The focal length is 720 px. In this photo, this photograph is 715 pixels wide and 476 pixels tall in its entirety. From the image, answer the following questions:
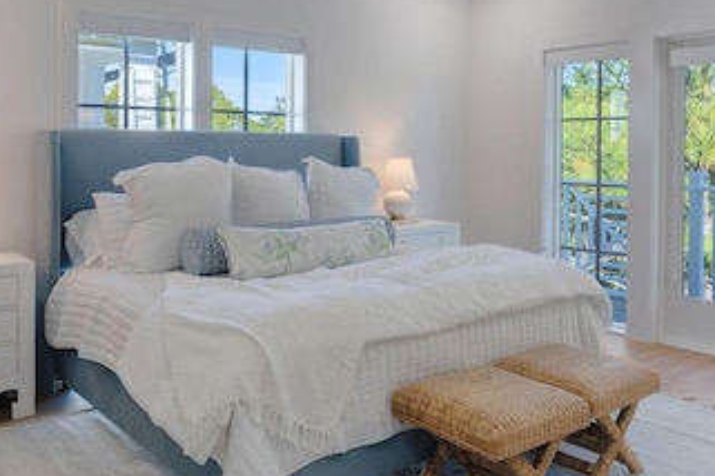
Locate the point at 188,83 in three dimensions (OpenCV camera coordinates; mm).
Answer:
(-1021, -938, 4284)

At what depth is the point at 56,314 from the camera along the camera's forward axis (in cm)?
350

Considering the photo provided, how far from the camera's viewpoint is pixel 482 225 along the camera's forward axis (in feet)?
19.2

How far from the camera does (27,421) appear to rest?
11.3 feet

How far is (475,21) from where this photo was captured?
18.8 feet

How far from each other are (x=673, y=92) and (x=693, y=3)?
1.95 feet

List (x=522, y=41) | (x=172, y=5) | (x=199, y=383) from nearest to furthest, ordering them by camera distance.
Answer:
(x=199, y=383), (x=172, y=5), (x=522, y=41)

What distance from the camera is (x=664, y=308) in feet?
16.0

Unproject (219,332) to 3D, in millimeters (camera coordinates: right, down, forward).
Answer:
(-431, 288, 2306)

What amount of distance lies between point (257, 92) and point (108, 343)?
2155 mm

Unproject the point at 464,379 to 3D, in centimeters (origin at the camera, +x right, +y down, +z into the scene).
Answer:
(37, 48, 257)

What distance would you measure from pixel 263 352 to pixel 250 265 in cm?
95

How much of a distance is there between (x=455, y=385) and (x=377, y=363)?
272mm

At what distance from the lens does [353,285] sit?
109 inches

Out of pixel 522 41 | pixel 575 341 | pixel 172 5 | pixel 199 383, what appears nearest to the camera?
pixel 199 383

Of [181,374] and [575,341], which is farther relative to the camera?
[575,341]

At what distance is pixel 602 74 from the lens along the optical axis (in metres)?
5.05

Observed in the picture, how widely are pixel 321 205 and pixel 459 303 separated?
1.60m

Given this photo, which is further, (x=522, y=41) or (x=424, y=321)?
(x=522, y=41)

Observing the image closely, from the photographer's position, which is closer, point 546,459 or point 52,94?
point 546,459

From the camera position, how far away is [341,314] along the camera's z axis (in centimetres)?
247

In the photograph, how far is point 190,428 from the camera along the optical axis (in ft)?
7.33

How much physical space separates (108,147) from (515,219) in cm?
312
